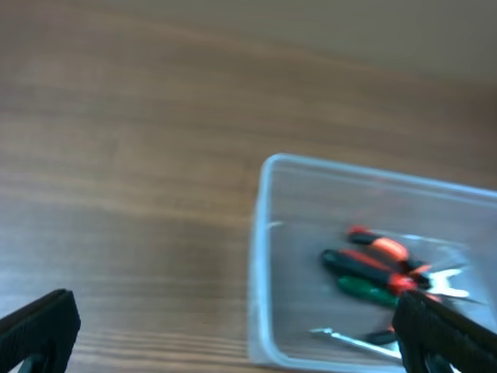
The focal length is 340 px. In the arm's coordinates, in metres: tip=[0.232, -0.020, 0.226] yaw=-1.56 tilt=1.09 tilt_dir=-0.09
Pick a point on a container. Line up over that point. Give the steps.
Container: pixel (490, 229)
Spot straight below the gripper: below the picture
Error right in the picture ≈ 0.349 m
Error up in the picture ≈ 0.168 m
Picture right, in the arm's axes = (cos(yaw), sin(yaw)) = (cos(-1.56), sin(-1.56)) = (0.011, -1.000)
Picture up, in the arm's axes = (-sin(yaw), cos(yaw)) = (1.000, 0.011)
Move = error right × picture right + error up × picture up = 0.349 × (0.011, -1.000) + 0.168 × (1.000, 0.011) = (0.172, -0.347) m
Goal = tip + move = (0.232, -0.020) + (0.172, -0.347) = (0.404, -0.367) m
Length of the move = √(0.172² + (-0.347)²) = 0.387 m
Lined up before moving (within 0.02 m)? 0.387 ≥ 0.02, so no
